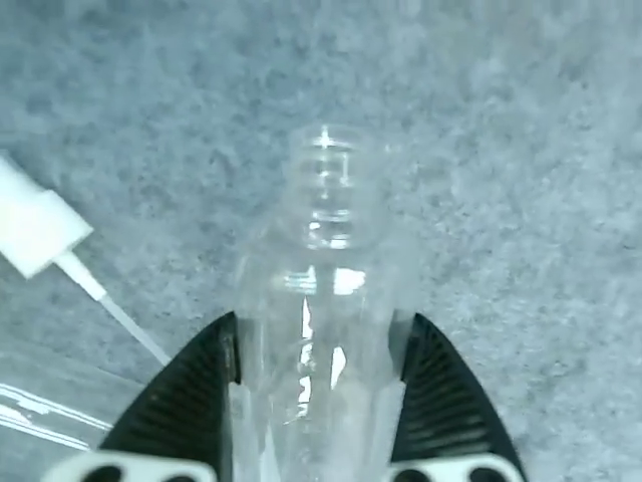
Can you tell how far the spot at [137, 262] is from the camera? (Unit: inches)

Roughly 5.9 in from the viewpoint.

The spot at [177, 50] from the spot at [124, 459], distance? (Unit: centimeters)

9.8 cm or so.

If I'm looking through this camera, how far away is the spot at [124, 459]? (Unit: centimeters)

7.4 cm or so.

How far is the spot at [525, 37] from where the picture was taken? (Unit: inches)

4.6 in from the camera.

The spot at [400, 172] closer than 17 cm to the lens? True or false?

True.

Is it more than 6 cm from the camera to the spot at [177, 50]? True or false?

True.

